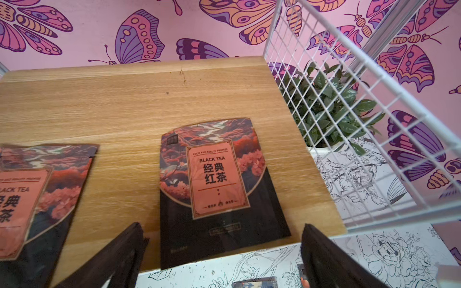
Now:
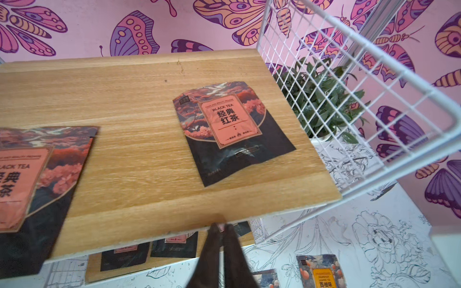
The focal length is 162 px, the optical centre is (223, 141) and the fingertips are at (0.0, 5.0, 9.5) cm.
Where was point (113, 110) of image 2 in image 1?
[113, 125]
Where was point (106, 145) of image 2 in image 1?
[106, 165]
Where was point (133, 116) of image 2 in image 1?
[133, 133]
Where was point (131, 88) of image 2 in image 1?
[132, 101]
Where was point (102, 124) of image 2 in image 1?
[102, 142]
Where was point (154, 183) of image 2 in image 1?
[152, 209]
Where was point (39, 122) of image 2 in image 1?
[40, 137]
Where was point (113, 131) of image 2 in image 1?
[113, 150]
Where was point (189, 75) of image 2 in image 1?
[191, 86]
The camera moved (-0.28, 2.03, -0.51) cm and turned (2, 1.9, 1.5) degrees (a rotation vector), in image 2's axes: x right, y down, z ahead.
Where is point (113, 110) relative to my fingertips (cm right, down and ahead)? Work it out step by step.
In image 1: (113, 125)
Lens distortion: small
Corrected for the turn = (113, 125) rotated by (-2, -1.9, -1.5) degrees = (105, 133)
Parallax in y = 133 − 110 = 23 px
Pixels from centre = 133 − 141 = -8 px
Depth = (focal length × move down − pixels from centre × move ahead) / parallax = (162 × 2.03 − (-8) × (-0.51)) / 23 = (328.86 − 4.08) / 23 = 324.78 / 23 = 14.1 cm
Right of the camera ≈ -9.5 cm
Down from the camera ≈ -2.5 cm
Offset = (right, down, depth) − fingertips = (-9.5, -2.5, 14.1) − (0.0, 5.0, 9.5) = (-9.5, -7.5, 4.6) cm
Would the fingertips close on that exact spot? no
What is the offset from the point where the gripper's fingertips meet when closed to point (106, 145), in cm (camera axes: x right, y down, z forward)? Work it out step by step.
In image 1: (106, 165)
Lens distortion: small
Corrected for the turn = (106, 165) rotated by (-2, -1.9, -1.5) degrees = (98, 175)
Parallax in y = 175 − 145 = 30 px
Pixels from centre = 175 − 141 = 34 px
Depth = (focal length × move down − pixels from centre × move ahead) / parallax = (162 × 2.03 − 34 × (-0.51)) / 30 = (328.86 − (-17.34)) / 30 = 346.2 / 30 = 11.5 cm
Right of the camera = (x − centre x) × depth / focal length = (106 − 223) × 11.5 / 162 = -8.3 cm
Down from the camera = (y − centre y) × depth / focal length = (145 − 141) × 11.5 / 162 = 0.3 cm
Offset = (right, down, depth) − fingertips = (-8.3, 0.3, 11.5) − (0.0, 5.0, 9.5) = (-8.3, -4.7, 2.0) cm
Would the fingertips close on that exact spot? no
